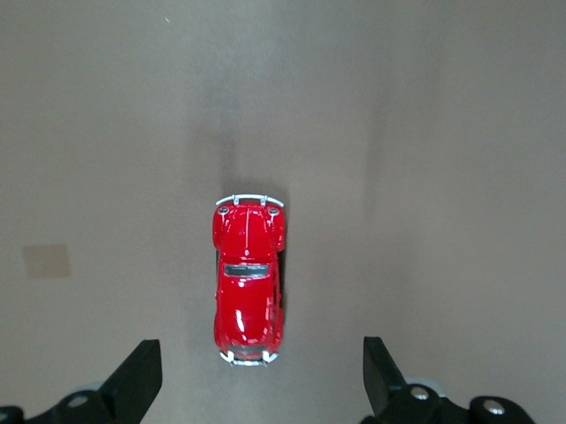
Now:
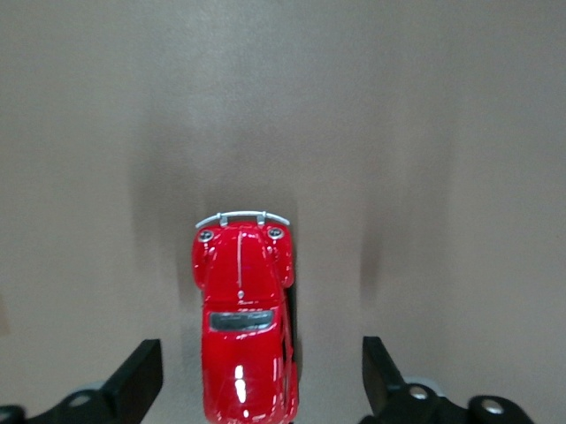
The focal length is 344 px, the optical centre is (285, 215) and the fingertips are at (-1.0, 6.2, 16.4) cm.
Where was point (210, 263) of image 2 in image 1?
[226, 230]
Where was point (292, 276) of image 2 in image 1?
[283, 244]
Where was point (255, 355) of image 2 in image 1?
[254, 295]
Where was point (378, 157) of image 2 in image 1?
[363, 156]
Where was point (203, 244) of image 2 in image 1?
[221, 216]
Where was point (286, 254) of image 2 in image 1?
[279, 227]
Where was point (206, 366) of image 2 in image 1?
[219, 301]
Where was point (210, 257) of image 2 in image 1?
[225, 226]
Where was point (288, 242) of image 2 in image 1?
[282, 219]
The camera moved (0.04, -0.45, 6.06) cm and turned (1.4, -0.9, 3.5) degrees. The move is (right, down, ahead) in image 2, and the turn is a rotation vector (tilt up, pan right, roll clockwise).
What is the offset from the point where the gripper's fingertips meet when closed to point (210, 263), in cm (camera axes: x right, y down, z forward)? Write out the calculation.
Same point in image 1: (226, 230)
Lens distortion: small
Without the rotation = (226, 230) rotated by (-1.4, 0.9, -3.5) degrees = (233, 242)
Disparity in x = 233 − 210 = 23 px
Pixels from centre = 233 − 285 = -52 px
Depth = (focal length × move right − pixels from centre × move ahead) ÷ disparity = (344 × 0.04 − (-52) × 6.06) ÷ 23 = (13.76 − (-315.12)) ÷ 23 = 328.88 ÷ 23 = 14.3 cm
Right of the camera = (x − centre x) × depth ÷ focal length = (210 − 285) × 14.3 ÷ 344 = -3.1 cm
Down from the camera = (y − centre y) × depth ÷ focal length = (263 − 215) × 14.3 ÷ 344 = 2.0 cm
Offset = (right, down, depth) − fingertips = (-3.1, 2.0, 14.3) − (-1.0, 6.2, 16.4) = (-2.1, -4.2, -2.1) cm
Between the fingers? no
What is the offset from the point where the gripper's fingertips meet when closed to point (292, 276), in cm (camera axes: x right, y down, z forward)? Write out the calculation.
Same point in image 1: (283, 244)
Lens distortion: small
Without the rotation = (283, 244) rotated by (-1.4, 0.9, -3.5) degrees = (290, 252)
Disparity in y = 252 − 276 = -24 px
Pixels from centre = 252 − 215 = 37 px
Depth = (focal length × move down − pixels from centre × move ahead) ÷ disparity = (344 × (-0.45) − 37 × 6.06) ÷ (-24) = (-154.8 − 224.22) ÷ (-24) = -379.02 ÷ (-24) = 15.8 cm
Right of the camera = (x − centre x) × depth ÷ focal length = (292 − 285) × 15.8 ÷ 344 = 0.3 cm
Down from the camera = (y − centre y) × depth ÷ focal length = (276 − 215) × 15.8 ÷ 344 = 2.8 cm
Offset = (right, down, depth) − fingertips = (0.3, 2.8, 15.8) − (-1.0, 6.2, 16.4) = (1.3, -3.4, -0.6) cm
Between the fingers? no
